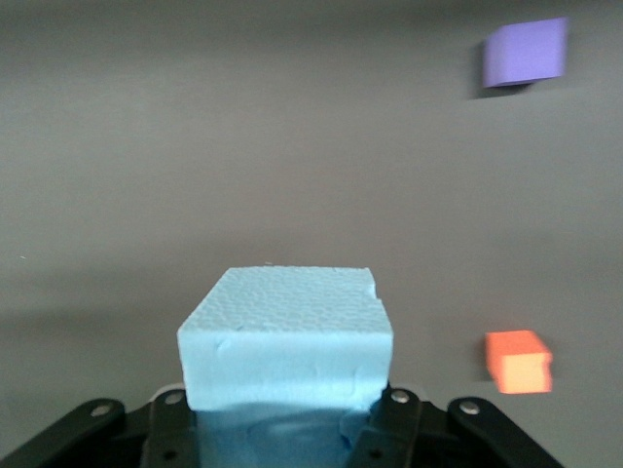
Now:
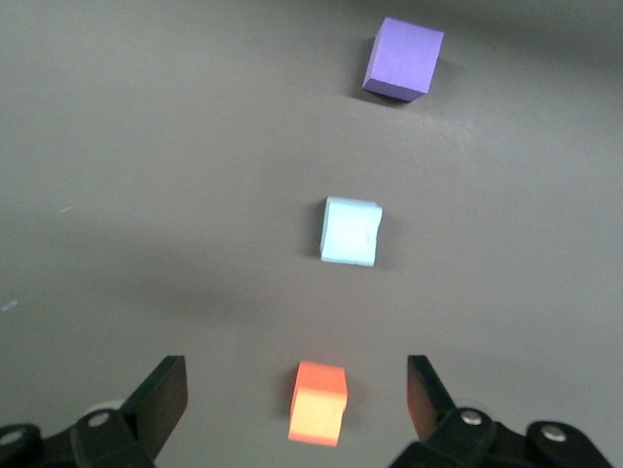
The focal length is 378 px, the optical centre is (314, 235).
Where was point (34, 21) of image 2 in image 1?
[210, 131]
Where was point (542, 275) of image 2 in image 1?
out of view
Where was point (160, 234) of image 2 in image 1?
[344, 261]
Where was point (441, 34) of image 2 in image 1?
[557, 20]
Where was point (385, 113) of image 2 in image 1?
[512, 101]
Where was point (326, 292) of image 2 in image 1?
[496, 268]
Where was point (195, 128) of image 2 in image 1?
[351, 169]
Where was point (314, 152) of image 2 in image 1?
[456, 156]
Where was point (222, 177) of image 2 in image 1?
[383, 201]
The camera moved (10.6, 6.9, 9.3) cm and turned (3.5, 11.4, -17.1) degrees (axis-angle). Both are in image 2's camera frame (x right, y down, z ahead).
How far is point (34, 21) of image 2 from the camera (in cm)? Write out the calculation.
In image 1: (210, 131)
Lens distortion: small
With the camera's turn undone = (210, 131) rotated by (-3.5, -11.4, 17.1) degrees = (162, 110)
Shift in x = 162 - 34 = 128 px
Pixels from centre = 162 - 314 = -152 px
Depth = (focal length * move right - pixels from centre * move ahead) / shift = (378 * 10.6 - (-152) * 9.3) / 128 = (4006.8 - (-1413.6)) / 128 = 5420.4 / 128 = 42.3 cm
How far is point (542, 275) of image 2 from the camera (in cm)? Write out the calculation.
In image 1: out of view, so can't triangulate
Estimated depth ≈ 47.6 cm
